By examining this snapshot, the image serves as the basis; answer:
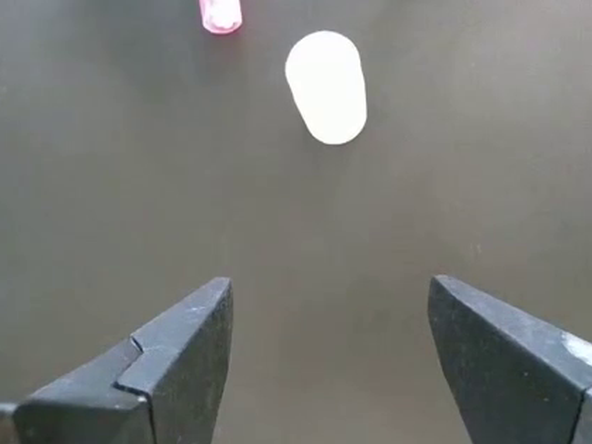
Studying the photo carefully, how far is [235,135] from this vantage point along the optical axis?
26.3cm

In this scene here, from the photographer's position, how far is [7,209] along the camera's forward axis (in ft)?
0.93

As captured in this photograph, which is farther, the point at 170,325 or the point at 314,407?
the point at 314,407

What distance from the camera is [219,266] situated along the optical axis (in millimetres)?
252

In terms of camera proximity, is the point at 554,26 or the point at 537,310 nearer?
the point at 537,310

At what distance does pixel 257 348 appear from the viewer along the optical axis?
24.1cm

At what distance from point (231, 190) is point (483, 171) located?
0.13 metres

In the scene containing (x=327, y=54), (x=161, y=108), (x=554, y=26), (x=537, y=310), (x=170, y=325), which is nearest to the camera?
(x=170, y=325)

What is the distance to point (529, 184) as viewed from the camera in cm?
22.8

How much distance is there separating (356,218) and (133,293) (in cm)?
13.1

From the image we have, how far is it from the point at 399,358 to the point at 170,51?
0.720 ft

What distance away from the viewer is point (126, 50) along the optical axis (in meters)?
0.29

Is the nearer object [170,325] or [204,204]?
[170,325]

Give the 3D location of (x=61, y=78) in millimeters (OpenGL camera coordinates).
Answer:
(-149, 91, -292)

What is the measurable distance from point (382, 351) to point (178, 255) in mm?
121

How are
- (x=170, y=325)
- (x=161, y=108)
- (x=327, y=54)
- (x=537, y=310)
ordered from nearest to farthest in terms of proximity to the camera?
(x=170, y=325), (x=327, y=54), (x=537, y=310), (x=161, y=108)

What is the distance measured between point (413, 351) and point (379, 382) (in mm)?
23

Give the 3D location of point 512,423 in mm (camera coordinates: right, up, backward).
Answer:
(36, -34, -76)

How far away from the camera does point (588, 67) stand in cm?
23.2

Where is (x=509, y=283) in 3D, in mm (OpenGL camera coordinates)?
(104, -30, -222)

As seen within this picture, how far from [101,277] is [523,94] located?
251 millimetres

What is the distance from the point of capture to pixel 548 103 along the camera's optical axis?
23.3 centimetres

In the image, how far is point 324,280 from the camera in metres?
0.24
